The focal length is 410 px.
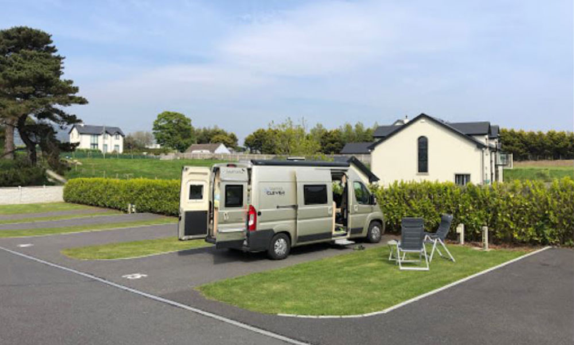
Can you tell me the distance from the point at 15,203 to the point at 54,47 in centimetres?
1691

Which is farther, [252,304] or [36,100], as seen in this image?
[36,100]

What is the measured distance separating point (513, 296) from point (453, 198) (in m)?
6.98

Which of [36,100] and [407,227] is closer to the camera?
[407,227]

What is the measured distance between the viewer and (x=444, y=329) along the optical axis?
5777 mm

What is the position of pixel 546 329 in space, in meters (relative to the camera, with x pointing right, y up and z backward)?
(3.62, -2.18, -5.79)

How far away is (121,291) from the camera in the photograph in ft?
26.3

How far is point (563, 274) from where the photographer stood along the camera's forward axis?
8.98 meters

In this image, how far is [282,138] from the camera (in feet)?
126

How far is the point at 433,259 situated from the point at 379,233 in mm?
3061

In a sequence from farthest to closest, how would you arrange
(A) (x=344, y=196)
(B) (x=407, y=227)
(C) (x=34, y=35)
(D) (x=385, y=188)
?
(C) (x=34, y=35) → (D) (x=385, y=188) → (A) (x=344, y=196) → (B) (x=407, y=227)

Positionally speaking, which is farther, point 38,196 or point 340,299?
point 38,196

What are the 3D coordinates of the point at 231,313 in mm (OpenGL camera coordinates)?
(-879, -2236, -6582)

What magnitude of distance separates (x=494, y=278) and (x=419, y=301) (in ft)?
8.56

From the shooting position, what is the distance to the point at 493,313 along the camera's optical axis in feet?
21.3

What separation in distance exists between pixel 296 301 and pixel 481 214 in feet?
28.3

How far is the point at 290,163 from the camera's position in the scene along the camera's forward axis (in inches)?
453

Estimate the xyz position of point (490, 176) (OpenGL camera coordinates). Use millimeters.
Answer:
(19380, -355, -39500)

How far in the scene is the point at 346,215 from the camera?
42.0ft

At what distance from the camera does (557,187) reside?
40.2 ft

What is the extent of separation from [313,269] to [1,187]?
116ft

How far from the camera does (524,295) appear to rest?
741cm

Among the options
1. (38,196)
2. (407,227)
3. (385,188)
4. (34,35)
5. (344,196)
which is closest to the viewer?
(407,227)
